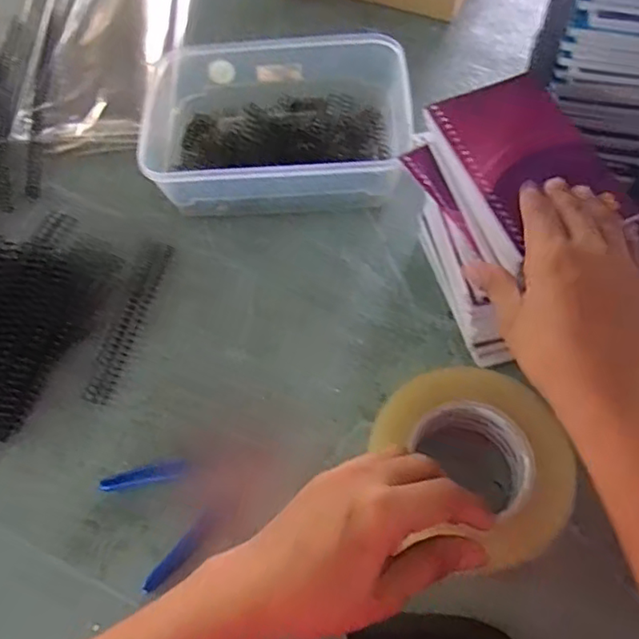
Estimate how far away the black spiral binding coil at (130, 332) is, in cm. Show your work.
Edges: (161, 243), (93, 404)
Physical span ≈ 15.0 cm
Span in the image = √((161 - 93)² + (404 - 243)²) = 175 px
Focal length ≈ 600 px
Depth = focal length · physical span / span in the image = 600 · 15.0 / 175 = 51.4 cm
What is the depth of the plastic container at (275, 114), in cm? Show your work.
Edges: (138, 135), (412, 117)
Physical span ≈ 25.9 cm
Span in the image = √((412 - 138)² + (135 - 117)²) = 275 px
Depth = focal length · physical span / span in the image = 600 · 25.9 / 275 = 56.5 cm
